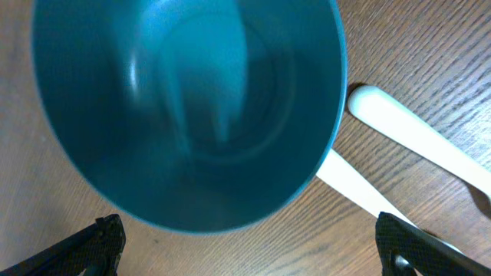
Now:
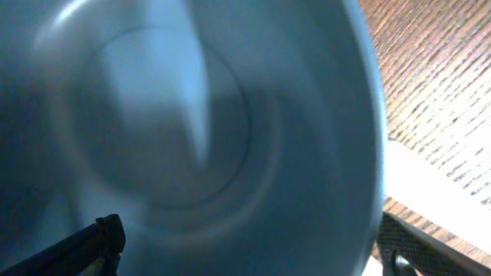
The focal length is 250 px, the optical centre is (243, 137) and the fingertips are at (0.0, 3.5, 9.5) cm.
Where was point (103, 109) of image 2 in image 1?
[172, 73]
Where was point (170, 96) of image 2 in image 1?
[220, 61]
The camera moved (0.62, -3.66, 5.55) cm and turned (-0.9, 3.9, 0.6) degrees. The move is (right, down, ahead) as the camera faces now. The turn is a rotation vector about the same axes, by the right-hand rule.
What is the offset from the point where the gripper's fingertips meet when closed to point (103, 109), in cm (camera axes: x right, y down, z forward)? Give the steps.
Match in image 1: (172, 73)
Lens distortion: small
Corrected for the turn = (172, 73) rotated by (0.9, -3.9, -0.6) degrees = (152, 68)
Disparity in x = 152 - 103 = 49 px
Pixels from centre = 152 - 243 = -91 px
Depth = (focal length · move right - pixels from centre · move ahead) / disparity = (250 · 0.62 - (-91) · 5.55) / 49 = (155 - (-505.05)) / 49 = 660.05 / 49 = 13.5 cm
Right of the camera = (x - centre x) · depth / focal length = (103 - 243) · 13.5 / 250 = -7.6 cm
Down from the camera = (y - centre y) · depth / focal length = (109 - 137) · 13.5 / 250 = -1.5 cm
From the fingertips = (right, down, depth) - fingertips = (-7.6, -1.5, 13.5) - (0.0, 3.5, 9.5) = (-7.6, -5.0, 4.0) cm
Is that point where the fingertips would close? no
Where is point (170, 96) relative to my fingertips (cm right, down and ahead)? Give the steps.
Match in image 1: (220, 61)
Lens distortion: small
Corrected for the turn = (220, 61) rotated by (0.9, -3.9, -0.6) degrees = (202, 56)
Disparity in y = 56 - 96 = -40 px
Pixels from centre = 56 - 137 = -81 px
Depth = (focal length · move down - pixels from centre · move ahead) / disparity = (250 · (-3.66) - (-81) · 5.55) / (-40) = (-915 - (-449.55)) / (-40) = -465.45 / (-40) = 11.6 cm
Right of the camera = (x - centre x) · depth / focal length = (170 - 243) · 11.6 / 250 = -3.4 cm
Down from the camera = (y - centre y) · depth / focal length = (96 - 137) · 11.6 / 250 = -1.9 cm
From the fingertips = (right, down, depth) - fingertips = (-3.4, -1.9, 11.6) - (0.0, 3.5, 9.5) = (-3.4, -5.4, 2.1) cm
Is that point where the fingertips would close? no
